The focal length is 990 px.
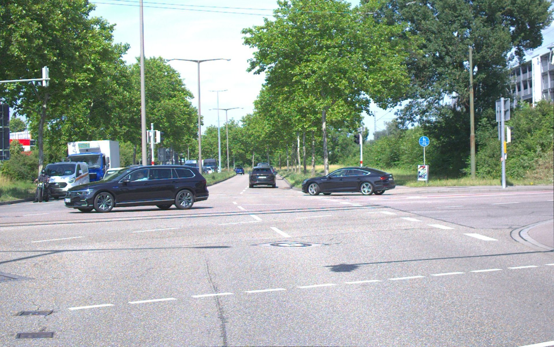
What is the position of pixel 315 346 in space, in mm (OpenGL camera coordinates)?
(327, -1407, -7965)

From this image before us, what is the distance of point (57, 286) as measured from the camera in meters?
11.7

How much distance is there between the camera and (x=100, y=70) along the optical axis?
202 ft

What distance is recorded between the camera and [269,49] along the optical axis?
59.9 m

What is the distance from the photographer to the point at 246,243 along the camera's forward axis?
17372 millimetres

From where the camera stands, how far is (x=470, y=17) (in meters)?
63.2

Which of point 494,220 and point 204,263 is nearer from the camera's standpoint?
point 204,263

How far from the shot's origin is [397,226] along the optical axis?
2124 cm

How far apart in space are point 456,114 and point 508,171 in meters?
9.28

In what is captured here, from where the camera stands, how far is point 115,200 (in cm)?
3120

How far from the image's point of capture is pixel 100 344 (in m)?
8.05

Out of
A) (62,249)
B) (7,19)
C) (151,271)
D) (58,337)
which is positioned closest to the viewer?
(58,337)

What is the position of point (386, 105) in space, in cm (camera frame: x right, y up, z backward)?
(696, 398, -6177)

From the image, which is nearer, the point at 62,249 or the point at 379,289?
the point at 379,289

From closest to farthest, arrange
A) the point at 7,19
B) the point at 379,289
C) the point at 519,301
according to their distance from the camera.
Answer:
the point at 519,301 → the point at 379,289 → the point at 7,19

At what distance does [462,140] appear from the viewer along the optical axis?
2633 inches

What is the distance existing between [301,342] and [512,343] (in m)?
1.72

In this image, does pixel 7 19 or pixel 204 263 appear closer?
pixel 204 263

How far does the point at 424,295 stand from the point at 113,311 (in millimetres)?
3495

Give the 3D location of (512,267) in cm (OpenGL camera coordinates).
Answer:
(322, -132, -1347)

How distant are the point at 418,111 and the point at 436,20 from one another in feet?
19.7

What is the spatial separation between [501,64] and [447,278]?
184 ft

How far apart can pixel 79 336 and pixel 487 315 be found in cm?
386
